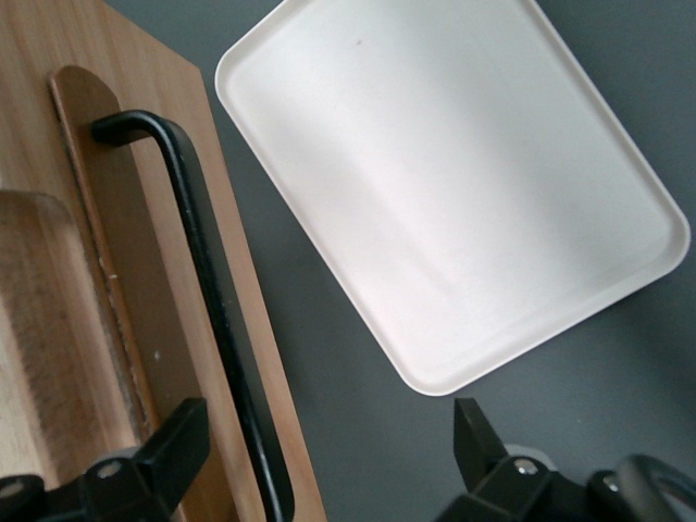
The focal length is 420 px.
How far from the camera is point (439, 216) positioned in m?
0.381

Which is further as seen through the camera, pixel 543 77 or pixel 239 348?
pixel 543 77

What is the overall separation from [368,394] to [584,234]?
0.246 m

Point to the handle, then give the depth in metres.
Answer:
(202, 250), 0.166 metres

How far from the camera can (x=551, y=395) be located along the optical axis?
0.377 m

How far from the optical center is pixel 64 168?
0.149 m

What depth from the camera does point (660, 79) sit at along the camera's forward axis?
33.7 cm

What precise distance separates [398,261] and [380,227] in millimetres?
36

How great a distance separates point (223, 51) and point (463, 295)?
33.0 cm

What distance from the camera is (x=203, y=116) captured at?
0.888 feet

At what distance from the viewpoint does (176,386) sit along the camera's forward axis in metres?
0.165

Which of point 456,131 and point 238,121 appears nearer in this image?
point 456,131

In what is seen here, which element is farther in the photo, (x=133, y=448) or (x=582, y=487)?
(x=133, y=448)

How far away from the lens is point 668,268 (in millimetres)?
348

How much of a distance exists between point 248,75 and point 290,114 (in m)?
0.058

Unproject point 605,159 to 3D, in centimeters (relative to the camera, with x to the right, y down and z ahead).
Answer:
(21.2, -8.6, 35.0)

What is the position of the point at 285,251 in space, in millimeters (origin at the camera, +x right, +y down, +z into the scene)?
(-66, -10, 414)

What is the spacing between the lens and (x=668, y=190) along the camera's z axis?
1.130ft
